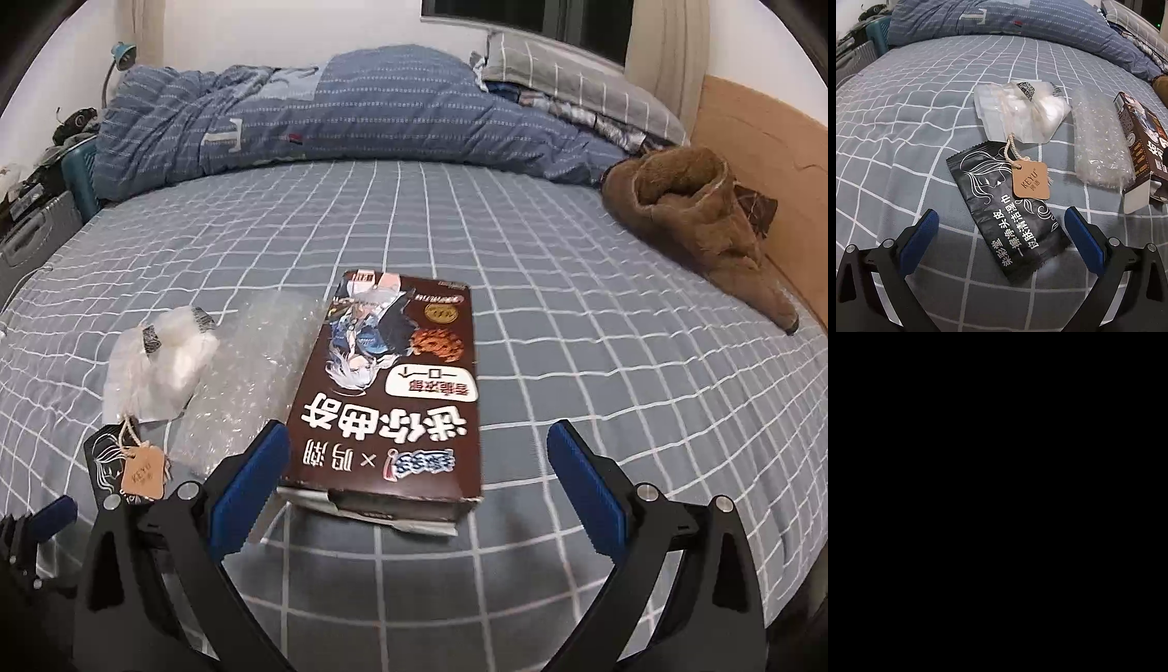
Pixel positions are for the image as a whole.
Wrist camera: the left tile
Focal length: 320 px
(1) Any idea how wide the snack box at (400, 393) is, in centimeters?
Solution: It's about 8.8 centimeters across.
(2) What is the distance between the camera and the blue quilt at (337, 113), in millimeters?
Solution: About 546 millimeters.
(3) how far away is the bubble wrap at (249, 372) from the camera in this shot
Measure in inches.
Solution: Depth: 6.6 inches.
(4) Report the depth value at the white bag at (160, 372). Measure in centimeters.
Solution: The camera is 16.7 centimeters from the white bag at (160, 372).
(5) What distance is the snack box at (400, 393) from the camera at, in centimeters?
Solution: The camera is 15.0 centimeters from the snack box at (400, 393).
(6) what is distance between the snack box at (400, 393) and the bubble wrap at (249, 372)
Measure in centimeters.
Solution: roughly 9.3 centimeters
